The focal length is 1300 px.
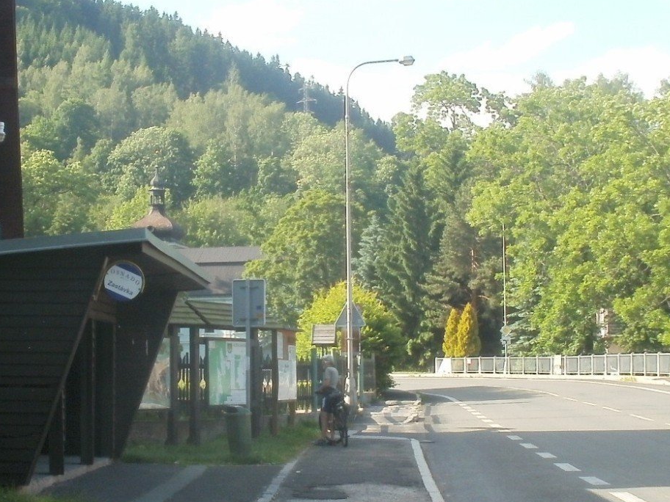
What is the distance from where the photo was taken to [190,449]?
71.3 ft

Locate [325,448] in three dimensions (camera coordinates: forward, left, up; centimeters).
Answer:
(2443, 19, -370)

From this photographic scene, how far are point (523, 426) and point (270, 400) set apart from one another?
656 centimetres

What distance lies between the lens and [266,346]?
26906mm

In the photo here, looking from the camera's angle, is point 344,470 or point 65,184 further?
point 65,184

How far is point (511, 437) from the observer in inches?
1053

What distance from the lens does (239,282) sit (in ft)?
72.9

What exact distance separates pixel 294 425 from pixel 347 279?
6518mm

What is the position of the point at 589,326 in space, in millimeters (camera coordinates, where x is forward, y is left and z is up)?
(76973, -15010, -4489)

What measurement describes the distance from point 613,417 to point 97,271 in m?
20.8

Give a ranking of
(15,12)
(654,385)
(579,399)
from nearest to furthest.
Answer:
(15,12) < (579,399) < (654,385)

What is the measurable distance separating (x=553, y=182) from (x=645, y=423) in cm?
4569

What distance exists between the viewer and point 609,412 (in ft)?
114

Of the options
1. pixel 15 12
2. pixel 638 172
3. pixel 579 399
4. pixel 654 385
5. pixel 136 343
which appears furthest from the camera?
pixel 638 172

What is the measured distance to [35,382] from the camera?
13863 mm

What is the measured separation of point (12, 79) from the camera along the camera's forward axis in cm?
2735

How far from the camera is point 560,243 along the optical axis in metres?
70.2

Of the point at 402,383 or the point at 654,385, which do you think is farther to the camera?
the point at 402,383

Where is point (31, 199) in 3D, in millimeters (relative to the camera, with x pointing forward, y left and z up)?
(73324, 17100, 2918)

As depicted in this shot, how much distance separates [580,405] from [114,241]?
1091 inches

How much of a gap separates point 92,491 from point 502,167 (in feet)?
203

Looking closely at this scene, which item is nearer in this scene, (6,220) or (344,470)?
(344,470)

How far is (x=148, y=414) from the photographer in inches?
871
